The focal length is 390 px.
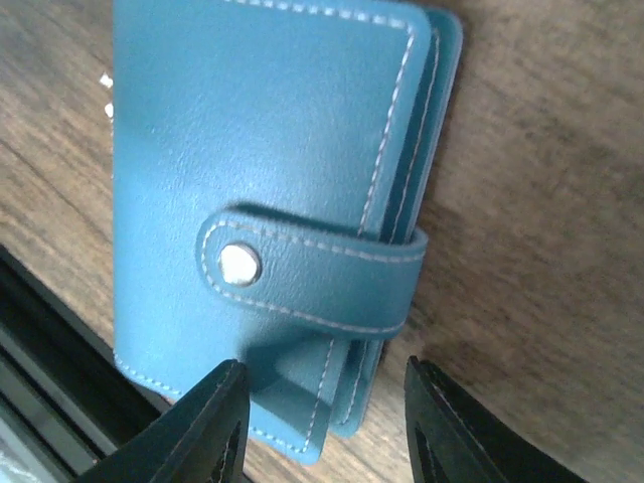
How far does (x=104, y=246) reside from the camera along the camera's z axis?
0.451 feet

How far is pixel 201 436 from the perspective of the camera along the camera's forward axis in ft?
0.214

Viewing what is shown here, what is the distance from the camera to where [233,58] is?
7.5 centimetres

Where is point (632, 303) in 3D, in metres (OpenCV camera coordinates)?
(0.060, 0.012, 0.075)

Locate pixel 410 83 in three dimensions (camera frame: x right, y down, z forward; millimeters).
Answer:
(15, -27, 67)

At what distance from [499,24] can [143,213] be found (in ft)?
0.285

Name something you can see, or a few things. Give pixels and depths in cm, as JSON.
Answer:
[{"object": "card holder", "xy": [252, 151], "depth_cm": 7.9}]

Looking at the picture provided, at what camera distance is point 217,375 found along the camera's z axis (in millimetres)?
82

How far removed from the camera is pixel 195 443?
63 mm

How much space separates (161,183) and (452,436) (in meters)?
0.079

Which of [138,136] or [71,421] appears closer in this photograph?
[138,136]

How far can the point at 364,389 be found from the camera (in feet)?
0.310

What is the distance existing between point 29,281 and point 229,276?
0.453ft

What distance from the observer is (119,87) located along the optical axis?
0.292 feet

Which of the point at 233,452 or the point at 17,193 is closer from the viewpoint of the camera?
the point at 233,452

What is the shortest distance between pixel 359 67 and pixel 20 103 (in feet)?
0.440

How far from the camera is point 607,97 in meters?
0.069

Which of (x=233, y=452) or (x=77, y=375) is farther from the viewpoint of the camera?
(x=77, y=375)
